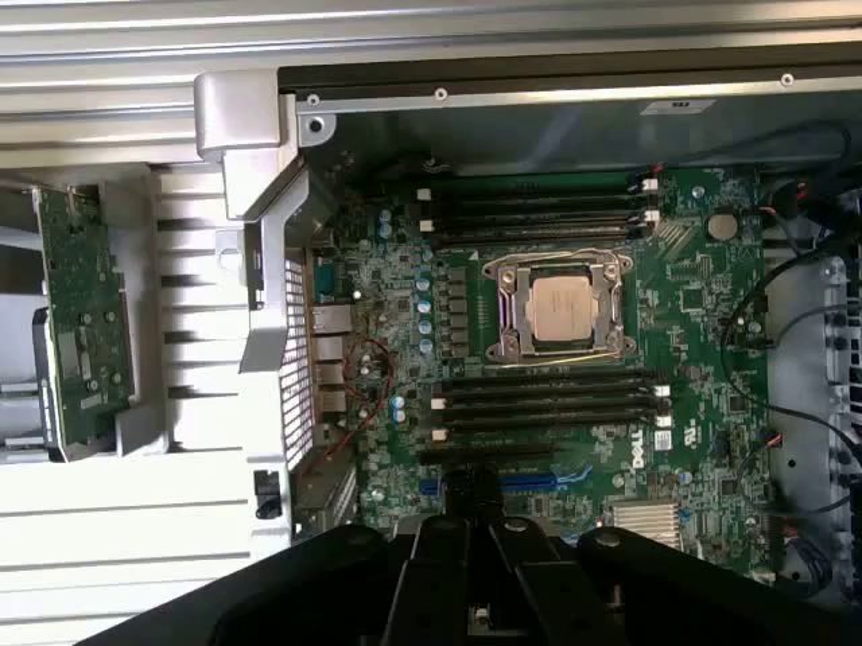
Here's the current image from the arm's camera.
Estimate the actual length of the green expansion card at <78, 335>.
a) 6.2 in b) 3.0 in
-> a) 6.2 in
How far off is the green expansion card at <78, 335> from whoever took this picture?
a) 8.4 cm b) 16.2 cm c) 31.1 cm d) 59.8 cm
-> c) 31.1 cm
